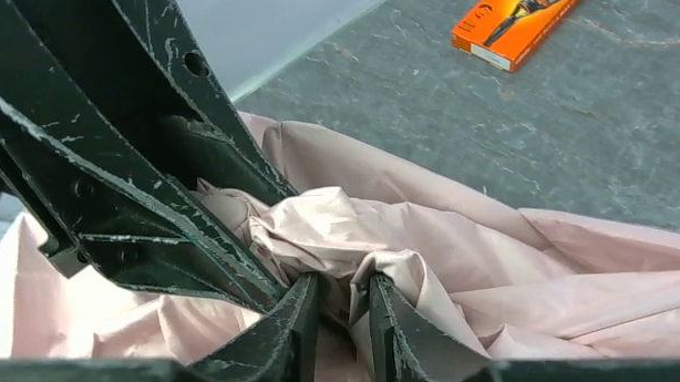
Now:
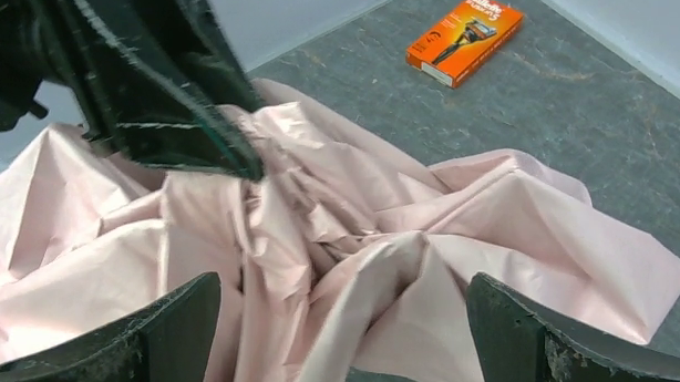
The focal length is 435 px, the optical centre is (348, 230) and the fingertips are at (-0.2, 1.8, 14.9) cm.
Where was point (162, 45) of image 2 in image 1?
[115, 124]
